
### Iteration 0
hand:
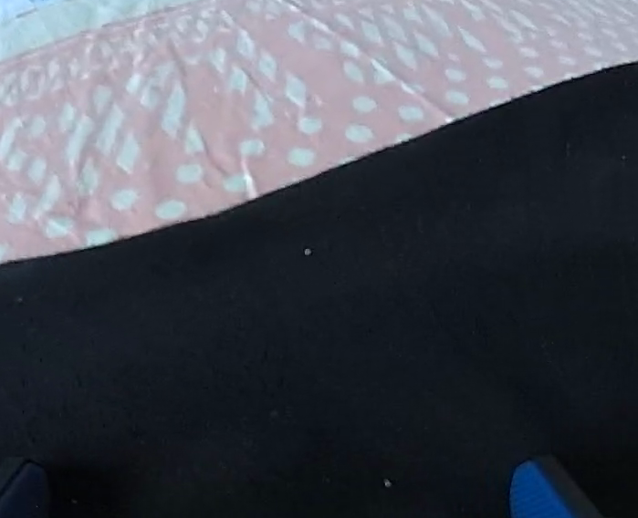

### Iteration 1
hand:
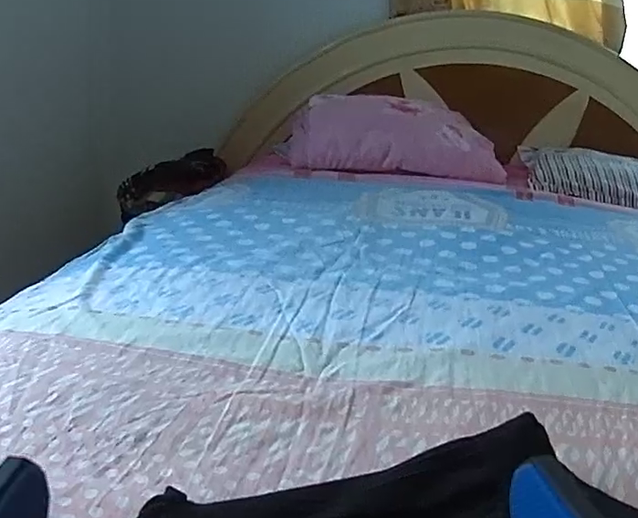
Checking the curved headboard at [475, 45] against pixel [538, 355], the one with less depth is pixel [538, 355].
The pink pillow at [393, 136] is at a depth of 58.7 inches.
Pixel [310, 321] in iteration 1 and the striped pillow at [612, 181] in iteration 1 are 50.9 inches apart.
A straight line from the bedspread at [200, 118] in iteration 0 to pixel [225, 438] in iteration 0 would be 5.8 inches long.
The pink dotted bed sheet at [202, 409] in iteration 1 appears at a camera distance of 17.5 inches.
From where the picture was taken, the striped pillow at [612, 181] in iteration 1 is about 59.4 inches away.
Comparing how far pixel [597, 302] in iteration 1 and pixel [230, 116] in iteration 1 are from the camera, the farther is pixel [230, 116] in iteration 1.
